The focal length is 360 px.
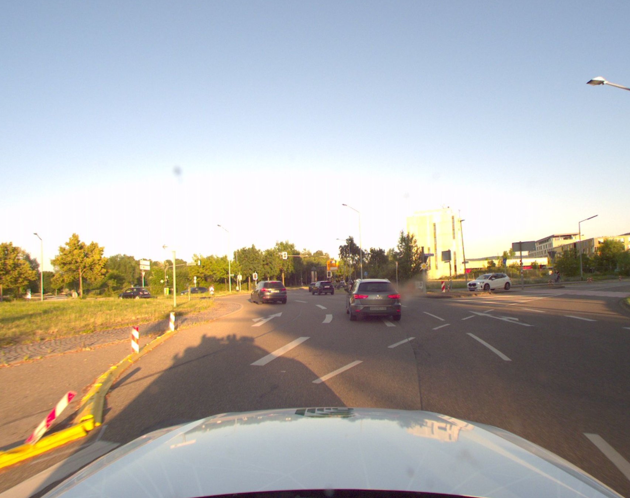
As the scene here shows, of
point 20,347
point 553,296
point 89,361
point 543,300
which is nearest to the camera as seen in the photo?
point 89,361

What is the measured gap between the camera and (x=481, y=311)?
1408 centimetres

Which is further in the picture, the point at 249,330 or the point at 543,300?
the point at 543,300

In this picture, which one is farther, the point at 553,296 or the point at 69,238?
the point at 69,238

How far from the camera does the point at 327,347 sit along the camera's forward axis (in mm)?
7452

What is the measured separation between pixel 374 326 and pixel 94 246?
61.1m

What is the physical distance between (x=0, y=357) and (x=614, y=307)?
2007 centimetres

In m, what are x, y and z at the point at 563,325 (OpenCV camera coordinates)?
(6.98, 2.12, 9.79)

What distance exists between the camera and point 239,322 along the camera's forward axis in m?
12.2

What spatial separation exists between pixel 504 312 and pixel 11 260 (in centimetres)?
6654

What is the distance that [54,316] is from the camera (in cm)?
1317

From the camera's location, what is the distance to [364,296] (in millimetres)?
11018

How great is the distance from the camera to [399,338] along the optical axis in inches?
324

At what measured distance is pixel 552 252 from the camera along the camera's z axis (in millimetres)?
32723

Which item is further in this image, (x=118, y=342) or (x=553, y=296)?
(x=553, y=296)

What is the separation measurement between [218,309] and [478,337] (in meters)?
12.4

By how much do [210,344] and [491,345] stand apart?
6.06 metres

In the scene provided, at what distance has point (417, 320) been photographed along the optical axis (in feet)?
38.1

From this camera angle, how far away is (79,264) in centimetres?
5562

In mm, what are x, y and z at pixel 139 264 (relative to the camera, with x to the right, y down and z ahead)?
(-21792, 1923, 44776)

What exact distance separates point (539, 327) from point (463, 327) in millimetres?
1989

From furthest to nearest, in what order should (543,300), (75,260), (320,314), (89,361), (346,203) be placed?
(75,260), (346,203), (543,300), (320,314), (89,361)

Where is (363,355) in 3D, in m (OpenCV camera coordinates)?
(0.93, 2.00, 6.67)
